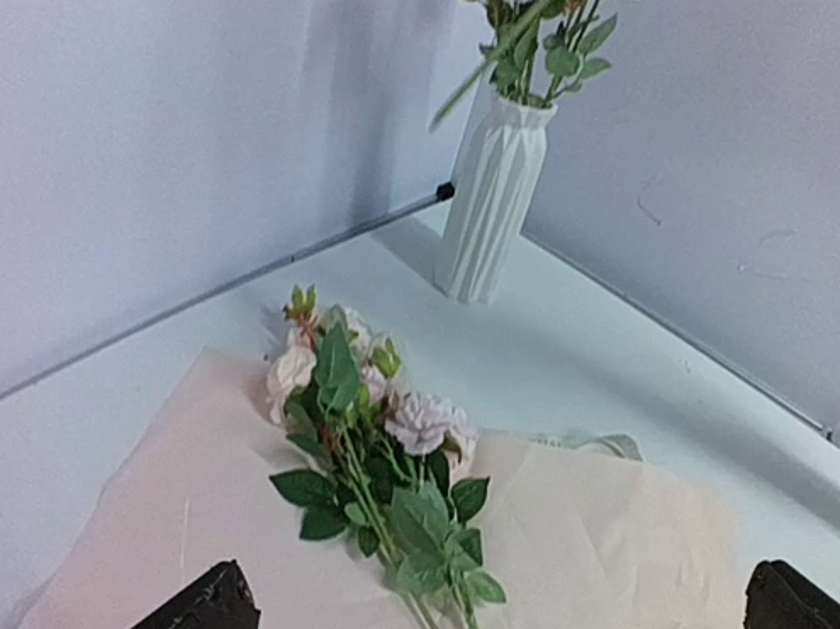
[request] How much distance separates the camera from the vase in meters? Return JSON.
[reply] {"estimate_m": 0.556}
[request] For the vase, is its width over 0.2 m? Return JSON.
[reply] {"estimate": false}
